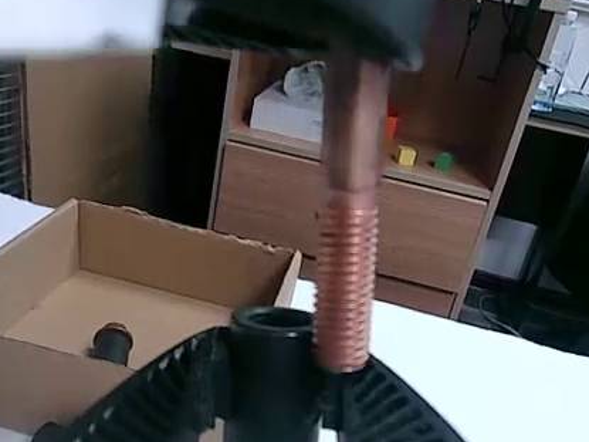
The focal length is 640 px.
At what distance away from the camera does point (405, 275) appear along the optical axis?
3.996 ft

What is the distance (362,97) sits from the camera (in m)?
0.09

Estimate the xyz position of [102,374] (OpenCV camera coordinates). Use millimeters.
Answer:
(-82, 65, 270)

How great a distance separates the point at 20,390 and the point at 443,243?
0.98m

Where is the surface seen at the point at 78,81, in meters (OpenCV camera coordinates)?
(-0.416, -0.268, 1.255)

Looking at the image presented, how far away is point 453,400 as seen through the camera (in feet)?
1.22

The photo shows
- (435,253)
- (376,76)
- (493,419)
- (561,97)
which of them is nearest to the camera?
(376,76)

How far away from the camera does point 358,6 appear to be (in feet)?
0.23

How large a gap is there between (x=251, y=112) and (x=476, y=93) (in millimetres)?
465

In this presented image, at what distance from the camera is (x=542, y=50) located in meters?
1.05

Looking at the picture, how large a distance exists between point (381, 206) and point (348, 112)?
1091 mm

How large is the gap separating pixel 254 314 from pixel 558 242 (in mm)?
1910

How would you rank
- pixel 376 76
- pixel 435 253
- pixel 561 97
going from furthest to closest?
pixel 561 97
pixel 435 253
pixel 376 76

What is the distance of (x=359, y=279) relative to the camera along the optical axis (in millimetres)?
106

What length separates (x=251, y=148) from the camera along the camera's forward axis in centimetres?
118.6

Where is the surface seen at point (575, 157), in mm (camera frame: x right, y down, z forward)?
(774, -175, 1777)

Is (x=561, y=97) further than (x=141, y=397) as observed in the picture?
Yes

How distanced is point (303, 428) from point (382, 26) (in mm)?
78

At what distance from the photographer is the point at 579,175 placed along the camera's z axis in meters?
1.77

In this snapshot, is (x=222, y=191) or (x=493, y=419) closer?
(x=493, y=419)

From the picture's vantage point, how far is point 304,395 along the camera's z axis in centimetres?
12.1

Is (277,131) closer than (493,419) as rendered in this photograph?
No

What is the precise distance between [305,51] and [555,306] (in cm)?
213.6
